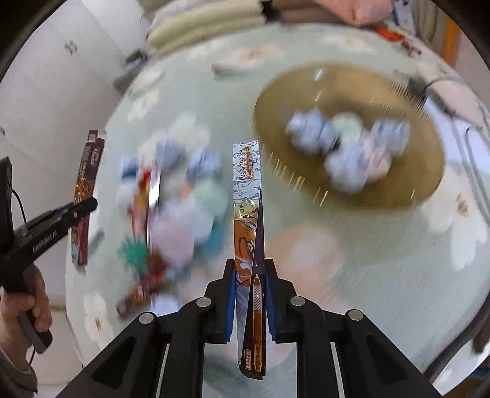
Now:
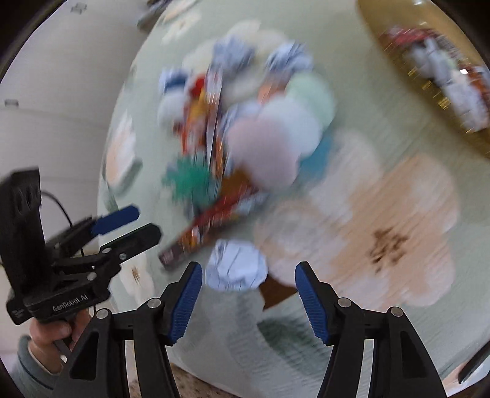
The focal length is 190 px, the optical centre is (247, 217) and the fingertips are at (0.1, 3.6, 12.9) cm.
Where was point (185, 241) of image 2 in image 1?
[134, 298]
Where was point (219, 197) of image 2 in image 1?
[154, 267]
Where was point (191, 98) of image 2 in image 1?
[139, 189]
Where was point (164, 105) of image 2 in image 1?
[121, 192]
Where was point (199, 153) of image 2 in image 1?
[142, 236]
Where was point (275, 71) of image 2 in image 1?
[189, 178]
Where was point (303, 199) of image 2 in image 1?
[207, 269]
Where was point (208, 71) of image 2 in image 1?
[152, 166]
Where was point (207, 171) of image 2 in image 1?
[145, 250]
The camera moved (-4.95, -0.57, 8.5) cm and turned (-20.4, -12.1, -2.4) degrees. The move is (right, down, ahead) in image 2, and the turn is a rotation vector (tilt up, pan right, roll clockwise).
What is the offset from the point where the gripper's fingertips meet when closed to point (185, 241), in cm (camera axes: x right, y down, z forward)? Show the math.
Same point in image 1: (134, 298)
Lens distortion: too large to triangulate
Depth ≈ 19.6 cm
Right of the camera ≈ -6.7 cm
Down from the camera ≈ 2.7 cm
Offset = (right, down, depth) - fingertips = (-6.7, 2.7, 19.6) - (0.1, 3.6, 12.9) = (-6.8, -0.9, 6.7) cm
Between the fingers? no
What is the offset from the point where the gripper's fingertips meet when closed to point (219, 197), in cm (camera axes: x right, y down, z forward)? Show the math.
Same point in image 1: (154, 267)
Lens distortion: too large to triangulate
Depth ≈ 17.1 cm
Right of the camera = (x - centre x) * depth / focal length = (219 - 247) * 17.1 / 190 = -2.5 cm
Down from the camera = (y - centre y) * depth / focal length = (197 - 217) * 17.1 / 190 = -1.8 cm
Offset = (right, down, depth) - fingertips = (-2.5, -1.8, 17.1) - (0.1, 3.6, 12.9) = (-2.6, -5.4, 4.2) cm
Between the fingers? no
